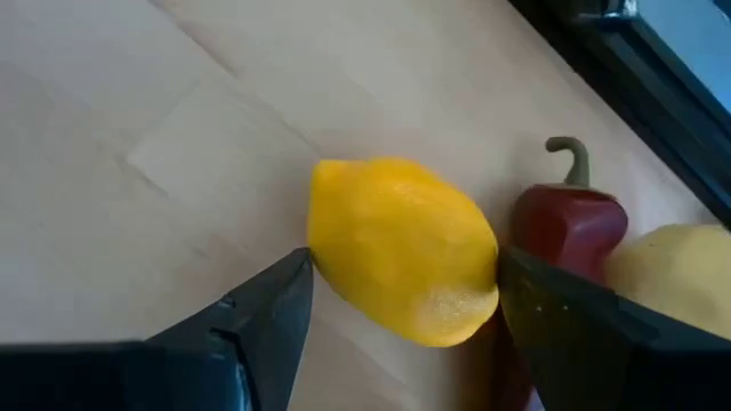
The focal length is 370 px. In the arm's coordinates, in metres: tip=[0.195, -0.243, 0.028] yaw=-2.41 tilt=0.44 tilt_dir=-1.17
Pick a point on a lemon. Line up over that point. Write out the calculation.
Lemon: at (402, 248)
Going straight down, the gripper lands at: (402, 268)
Offset right in the picture ≈ -0.002 m
Offset up in the picture ≈ 0.006 m
Picture right, in the arm's axes = (cos(yaw), sin(yaw)) = (cos(-2.41), sin(-2.41)) = (-0.744, -0.668)
Picture up, in the arm's axes = (-sin(yaw), cos(yaw)) = (0.668, -0.744)
Move = offset right × picture right + offset up × picture up = -0.002 × (-0.744, -0.668) + 0.006 × (0.668, -0.744) = (0.005, -0.003) m
Target = tip + move = (0.195, -0.243) + (0.005, -0.003) = (0.200, -0.246) m
Length of the move = √(0.005² + (-0.003)²) = 0.006 m
Already lined up (within 0.02 m)? 0.006 < 0.02, so yes
